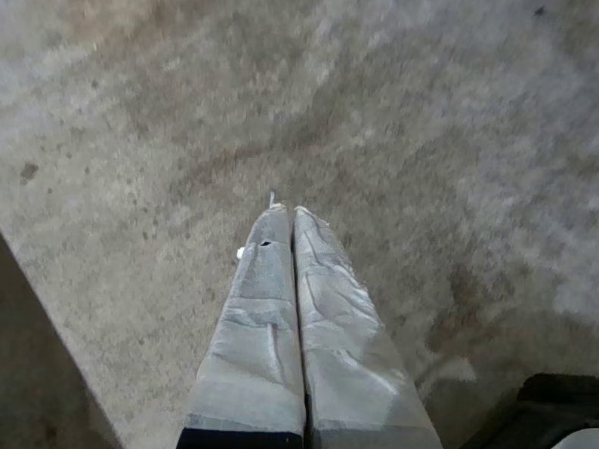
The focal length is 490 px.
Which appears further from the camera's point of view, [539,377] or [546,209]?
[546,209]

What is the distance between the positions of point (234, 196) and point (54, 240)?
0.763ft

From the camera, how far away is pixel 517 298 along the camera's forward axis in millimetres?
626

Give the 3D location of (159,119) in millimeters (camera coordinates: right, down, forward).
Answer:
(-180, -133, 610)

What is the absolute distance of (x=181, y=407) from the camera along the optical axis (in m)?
0.566

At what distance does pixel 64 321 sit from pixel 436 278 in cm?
46.1

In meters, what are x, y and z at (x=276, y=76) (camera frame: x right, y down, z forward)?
(-0.032, -0.188, 0.632)

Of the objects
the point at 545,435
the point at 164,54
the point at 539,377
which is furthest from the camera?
the point at 164,54

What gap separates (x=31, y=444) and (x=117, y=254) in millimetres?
254

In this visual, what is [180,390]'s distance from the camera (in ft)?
1.863

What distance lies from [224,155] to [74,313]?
0.889ft

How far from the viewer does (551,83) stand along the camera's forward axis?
665 mm

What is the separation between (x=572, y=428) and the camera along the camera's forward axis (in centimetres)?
35.8

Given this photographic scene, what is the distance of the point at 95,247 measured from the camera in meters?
0.581

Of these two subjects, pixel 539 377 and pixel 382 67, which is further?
pixel 382 67

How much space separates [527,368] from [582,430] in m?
0.277

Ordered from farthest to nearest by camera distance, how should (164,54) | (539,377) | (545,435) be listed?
1. (164,54)
2. (539,377)
3. (545,435)

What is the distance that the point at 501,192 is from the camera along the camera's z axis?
640mm

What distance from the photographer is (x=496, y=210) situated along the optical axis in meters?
0.637

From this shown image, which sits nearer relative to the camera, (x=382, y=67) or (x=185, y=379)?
(x=185, y=379)

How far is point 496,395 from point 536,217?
0.734 ft

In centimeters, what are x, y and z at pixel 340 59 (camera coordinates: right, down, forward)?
(4.9, -20.9, 64.3)

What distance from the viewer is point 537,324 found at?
62.5 centimetres
